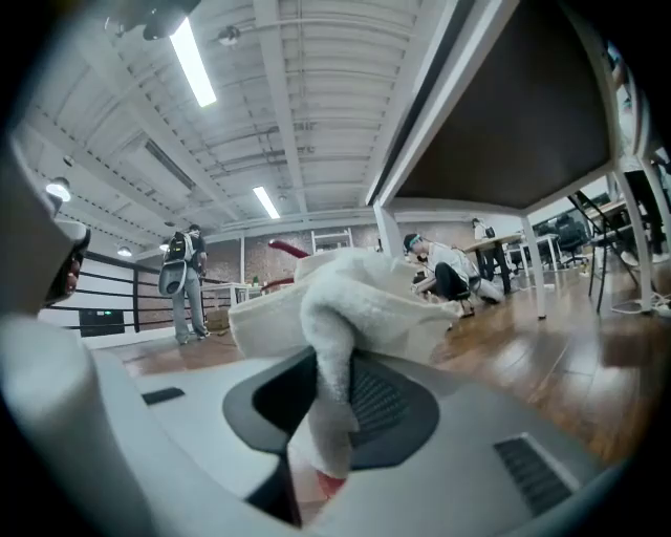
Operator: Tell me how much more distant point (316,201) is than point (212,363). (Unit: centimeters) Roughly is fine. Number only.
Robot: 324
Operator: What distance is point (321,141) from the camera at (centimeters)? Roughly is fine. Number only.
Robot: 224
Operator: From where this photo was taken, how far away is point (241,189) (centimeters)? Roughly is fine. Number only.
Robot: 303
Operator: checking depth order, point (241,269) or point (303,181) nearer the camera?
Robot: point (303,181)
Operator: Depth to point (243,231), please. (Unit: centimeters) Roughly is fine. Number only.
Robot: 419
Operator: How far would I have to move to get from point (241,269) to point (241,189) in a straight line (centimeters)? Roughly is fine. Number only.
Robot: 212
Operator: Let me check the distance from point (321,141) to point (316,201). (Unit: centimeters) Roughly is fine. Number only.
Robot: 188
